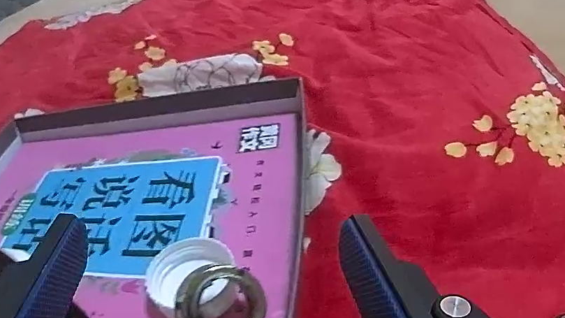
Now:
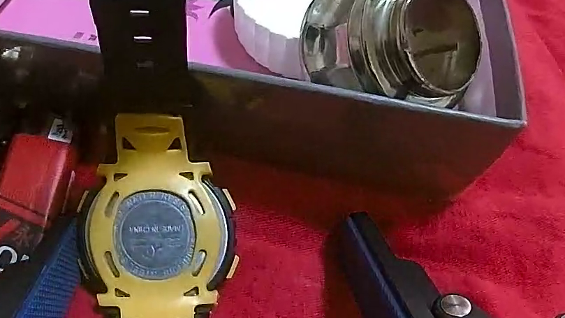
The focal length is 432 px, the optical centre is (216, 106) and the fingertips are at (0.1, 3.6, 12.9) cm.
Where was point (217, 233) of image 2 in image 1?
out of view
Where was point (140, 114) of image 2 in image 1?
out of view
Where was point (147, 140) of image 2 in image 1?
out of view
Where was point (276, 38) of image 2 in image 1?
[168, 308]
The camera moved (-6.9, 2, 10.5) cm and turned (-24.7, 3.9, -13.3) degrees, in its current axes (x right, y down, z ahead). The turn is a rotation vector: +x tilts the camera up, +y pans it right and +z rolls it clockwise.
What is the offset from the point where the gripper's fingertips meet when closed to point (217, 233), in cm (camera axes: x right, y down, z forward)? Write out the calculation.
Same point in image 1: out of view, so can't triangulate
Depth by eye ~ 10.3 cm
Right of the camera = (x - centre x) * depth / focal length = (217 - 216) * 10.3 / 432 = 0.0 cm
Down from the camera = (y - centre y) * depth / focal length = (233 - 106) * 10.3 / 432 = 3.0 cm
From the fingertips = (right, down, depth) - fingertips = (0.0, 3.0, 10.3) - (0.1, 3.6, 12.9) = (-0.1, -0.6, -2.6) cm
Would closing now pinch that exact spot? maybe
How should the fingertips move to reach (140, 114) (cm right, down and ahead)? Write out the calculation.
Same point in image 1: out of view, so can't triangulate
Depth by eye ~ 10.9 cm
Right of the camera = (x - centre x) * depth / focal length = (140 - 216) * 10.9 / 432 = -1.9 cm
Down from the camera = (y - centre y) * depth / focal length = (114 - 106) * 10.9 / 432 = 0.2 cm
From the fingertips = (right, down, depth) - fingertips = (-1.9, 0.2, 10.9) - (0.1, 3.6, 12.9) = (-2.0, -3.4, -2.0) cm
Would closing now pinch that exact spot? no
